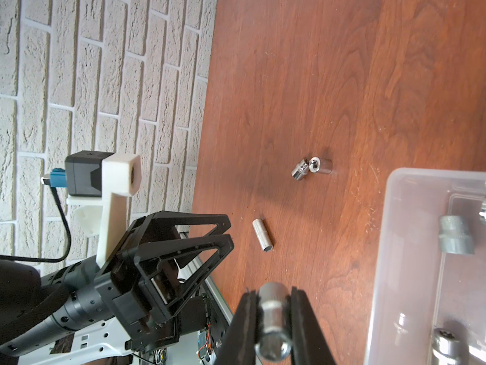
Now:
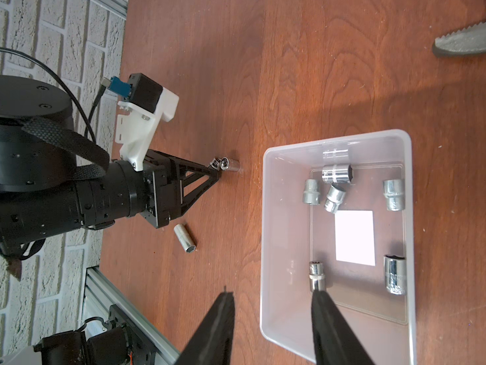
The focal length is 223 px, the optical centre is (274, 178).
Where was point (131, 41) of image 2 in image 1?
[222, 20]
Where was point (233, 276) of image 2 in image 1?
[314, 295]
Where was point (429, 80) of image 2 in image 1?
out of view
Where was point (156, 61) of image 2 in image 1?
[244, 39]
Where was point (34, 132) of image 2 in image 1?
moved
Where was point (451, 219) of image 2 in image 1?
out of view
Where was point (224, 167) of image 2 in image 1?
[314, 169]
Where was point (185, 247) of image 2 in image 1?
[262, 245]
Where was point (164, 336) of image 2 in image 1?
hidden
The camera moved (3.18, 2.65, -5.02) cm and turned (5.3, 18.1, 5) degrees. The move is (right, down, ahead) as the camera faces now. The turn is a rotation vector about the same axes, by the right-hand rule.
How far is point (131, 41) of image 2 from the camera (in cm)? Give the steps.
Match in image 1: (222, 20)
Lens distortion: small, but non-square pixels can throw off triangulation
Estimated depth ≈ 58.2 cm
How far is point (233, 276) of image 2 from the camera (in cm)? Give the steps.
Match in image 1: (314, 295)
Lens distortion: small, but non-square pixels can throw off triangulation
Estimated depth ≈ 29.8 cm
